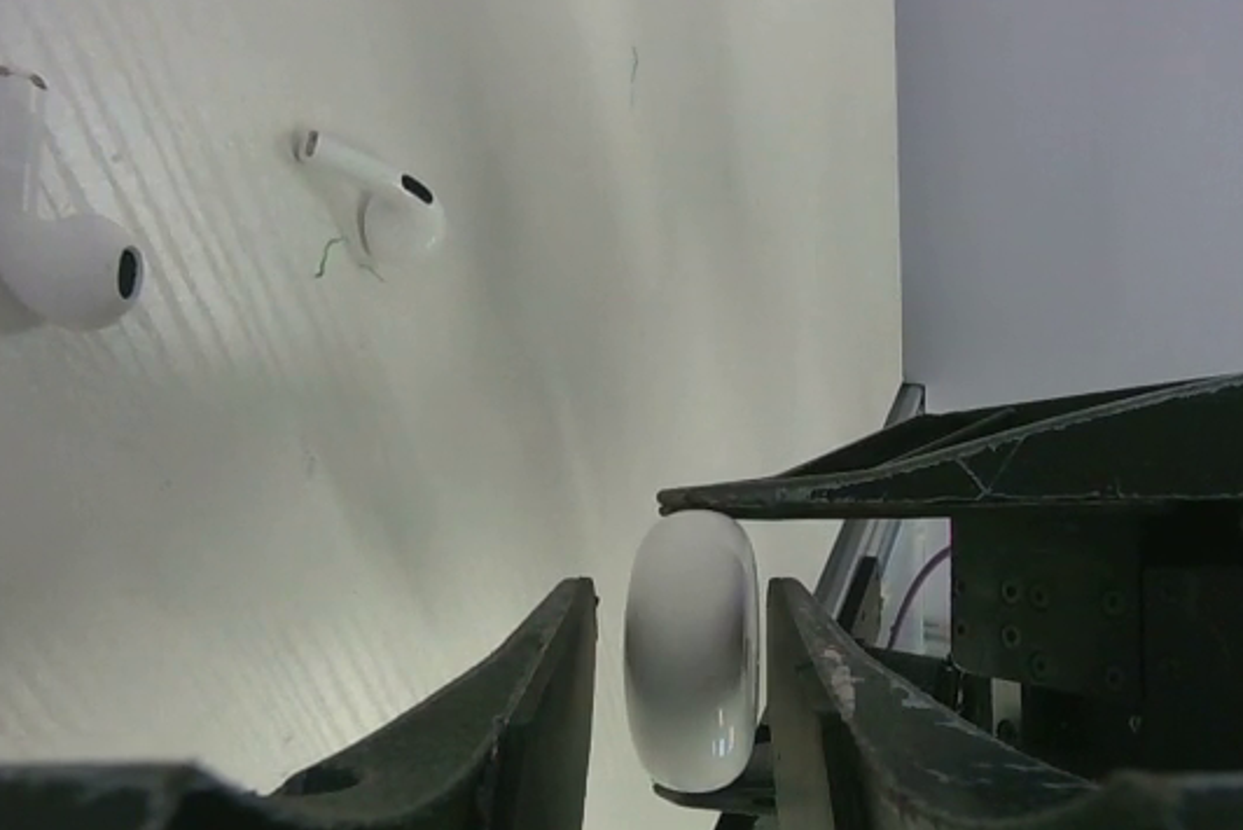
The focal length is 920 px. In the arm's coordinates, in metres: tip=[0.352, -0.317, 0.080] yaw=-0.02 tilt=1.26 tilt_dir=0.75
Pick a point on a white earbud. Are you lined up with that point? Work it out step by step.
White earbud: pixel (73, 270)
Where the gripper would land, going straight down: (677, 585)
Gap right in the picture ~ -0.056 m
Gap up in the picture ~ 0.049 m
Picture right, in the arm's axes = (cos(yaw), sin(yaw)) = (cos(-0.02), sin(-0.02)) = (1.000, -0.020)
Picture up, in the arm's axes = (-sin(yaw), cos(yaw)) = (0.020, 1.000)
Move = gap right * picture right + gap up * picture up = -0.056 * (1.000, -0.020) + 0.049 * (0.020, 1.000) = (-0.055, 0.050) m
New position = tip + move = (0.352, -0.317) + (-0.055, 0.050) = (0.297, -0.267) m
Length of the move = sqrt((-0.055)**2 + 0.050**2) = 0.074 m
Lined up (within 0.02 m)? 0.074 >= 0.02, so no
